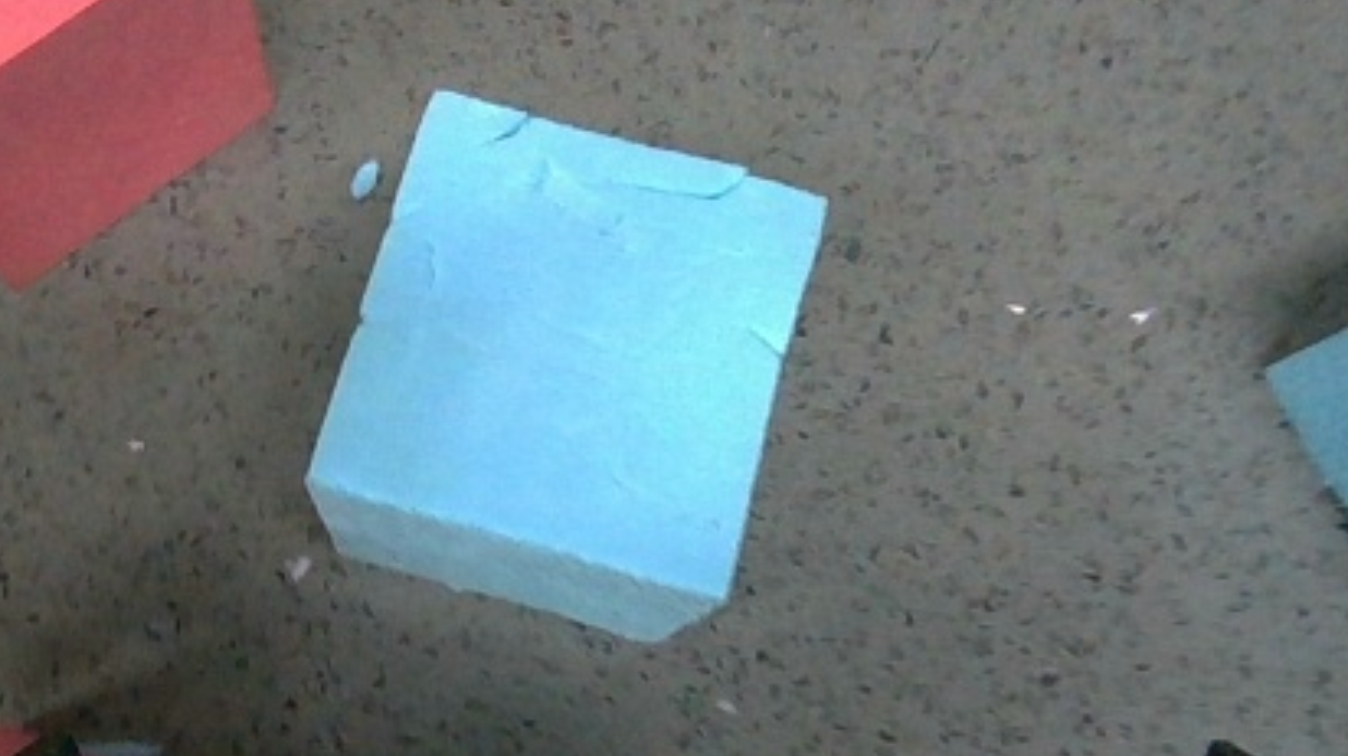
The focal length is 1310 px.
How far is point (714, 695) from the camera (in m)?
0.23
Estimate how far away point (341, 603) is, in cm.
22.6
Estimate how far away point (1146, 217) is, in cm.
25.3
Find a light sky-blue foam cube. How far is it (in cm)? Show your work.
Pixel: (554, 397)
Endpoints: (366, 311), (765, 425)
Size in the image = √((765 − 366)² + (425 − 311)²) = 415 px
True size ≈ 5.6 cm
Distance = focal length × true size / size in the image = 1310 × 5.6 / 415 = 17.7 cm
